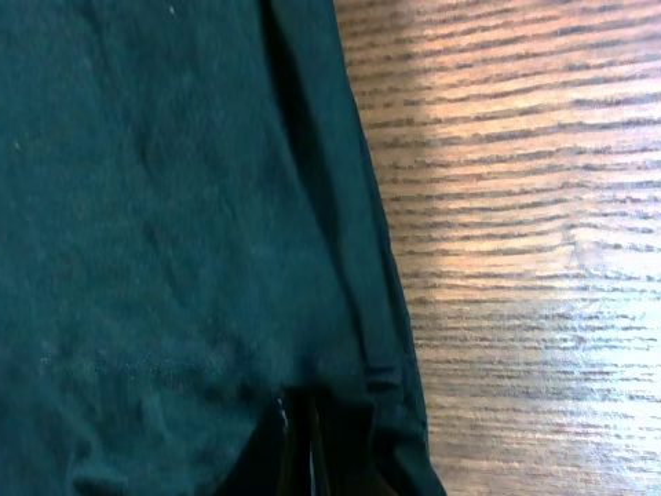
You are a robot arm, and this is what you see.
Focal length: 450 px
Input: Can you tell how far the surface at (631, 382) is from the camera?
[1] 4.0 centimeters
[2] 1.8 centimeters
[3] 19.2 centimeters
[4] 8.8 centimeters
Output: 4
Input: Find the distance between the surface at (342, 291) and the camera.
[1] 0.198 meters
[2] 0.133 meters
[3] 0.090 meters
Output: 3
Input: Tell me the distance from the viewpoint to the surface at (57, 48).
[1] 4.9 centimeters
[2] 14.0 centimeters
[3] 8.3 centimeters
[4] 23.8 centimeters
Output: 3
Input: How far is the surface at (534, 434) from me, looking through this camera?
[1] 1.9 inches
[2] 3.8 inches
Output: 2
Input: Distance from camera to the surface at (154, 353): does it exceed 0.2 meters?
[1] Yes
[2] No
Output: 2
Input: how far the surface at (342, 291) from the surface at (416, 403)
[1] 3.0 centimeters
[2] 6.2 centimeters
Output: 1
